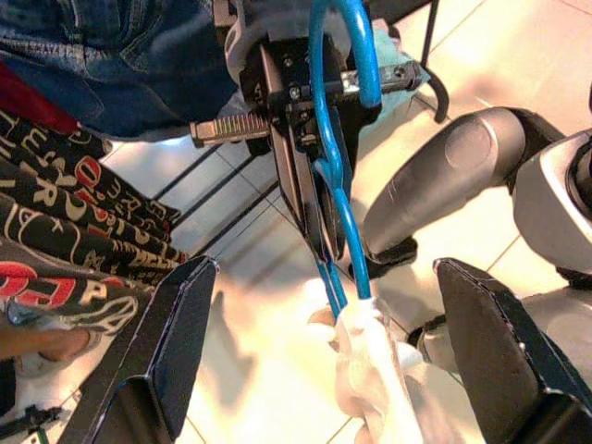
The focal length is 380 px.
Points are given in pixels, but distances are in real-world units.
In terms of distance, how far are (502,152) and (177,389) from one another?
372mm

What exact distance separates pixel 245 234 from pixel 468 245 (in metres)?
0.57

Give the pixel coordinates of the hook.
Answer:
[367, 72]

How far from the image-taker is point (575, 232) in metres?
0.26

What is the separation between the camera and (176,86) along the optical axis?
1.499 feet

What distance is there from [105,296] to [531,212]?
51.8 cm

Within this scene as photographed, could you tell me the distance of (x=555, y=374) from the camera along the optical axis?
67 millimetres

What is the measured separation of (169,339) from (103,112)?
503 mm

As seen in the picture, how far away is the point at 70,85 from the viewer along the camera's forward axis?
0.45 m

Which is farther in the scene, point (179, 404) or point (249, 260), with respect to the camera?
point (249, 260)

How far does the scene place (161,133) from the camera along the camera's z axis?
0.55 meters

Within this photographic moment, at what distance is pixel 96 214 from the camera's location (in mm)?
601

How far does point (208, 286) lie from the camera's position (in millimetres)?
105

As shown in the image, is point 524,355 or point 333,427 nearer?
point 524,355

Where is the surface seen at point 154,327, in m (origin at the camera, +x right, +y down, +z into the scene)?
(-0.029, 0.022, 0.076)

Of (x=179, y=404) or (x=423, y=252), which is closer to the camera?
(x=179, y=404)

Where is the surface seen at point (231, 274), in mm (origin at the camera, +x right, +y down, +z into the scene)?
(-175, 141, 988)

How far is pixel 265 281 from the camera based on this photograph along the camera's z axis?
3.182ft
